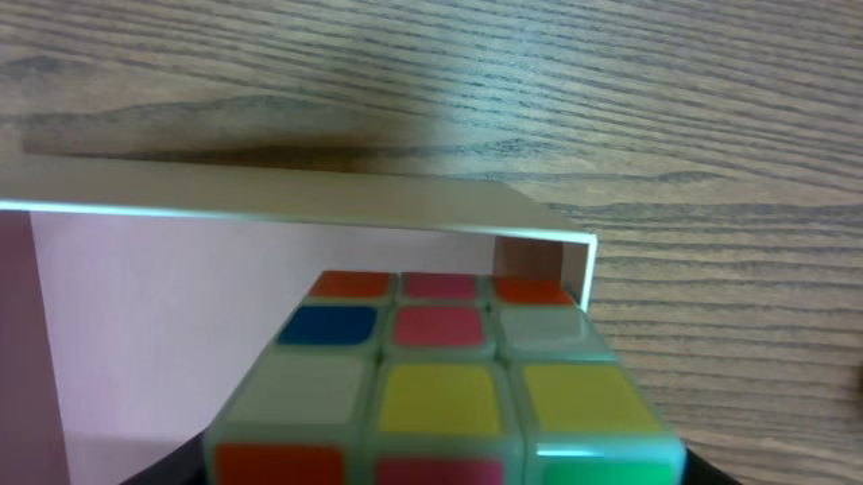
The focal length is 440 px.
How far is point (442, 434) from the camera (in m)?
0.055
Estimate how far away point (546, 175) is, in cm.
17.7
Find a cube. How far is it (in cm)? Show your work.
Position in the image: (600, 442)
Endpoints: (521, 423), (664, 423)
Span in pixels = 664 - 521 = 143 px
Actual span ≈ 1.9 cm
Distance = focal length · actual span / span in pixels = 440 · 1.9 / 143 = 5.8 cm
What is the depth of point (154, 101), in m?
0.165
